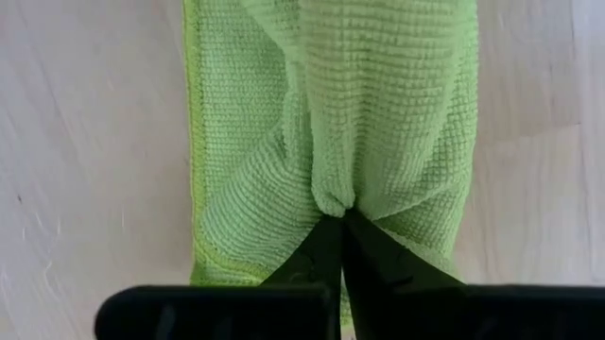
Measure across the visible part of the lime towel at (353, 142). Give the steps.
True size ≈ 10.1 cm
Endpoints: (191, 142), (475, 142)
Apparent size = 475 − 191 = 284 px
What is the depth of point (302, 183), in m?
0.11
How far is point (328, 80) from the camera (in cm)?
9.7
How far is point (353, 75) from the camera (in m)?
0.10
